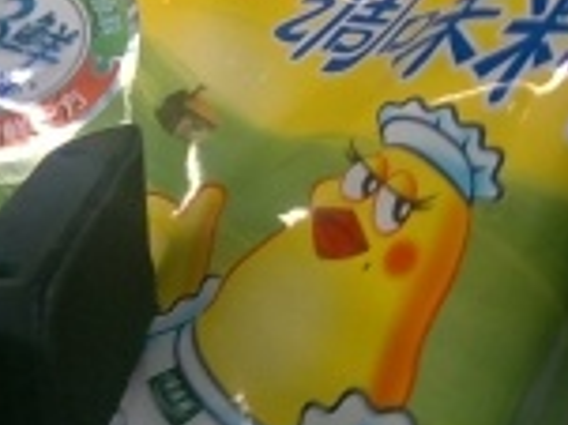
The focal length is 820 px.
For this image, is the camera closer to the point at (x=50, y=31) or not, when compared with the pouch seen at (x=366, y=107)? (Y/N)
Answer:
N
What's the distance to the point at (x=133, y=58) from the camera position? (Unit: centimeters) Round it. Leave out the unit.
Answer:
11
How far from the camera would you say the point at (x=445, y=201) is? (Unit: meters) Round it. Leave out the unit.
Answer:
0.08
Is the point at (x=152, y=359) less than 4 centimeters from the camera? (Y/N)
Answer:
N
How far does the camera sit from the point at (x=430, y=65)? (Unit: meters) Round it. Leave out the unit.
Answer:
0.09
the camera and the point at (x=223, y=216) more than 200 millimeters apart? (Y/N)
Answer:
N
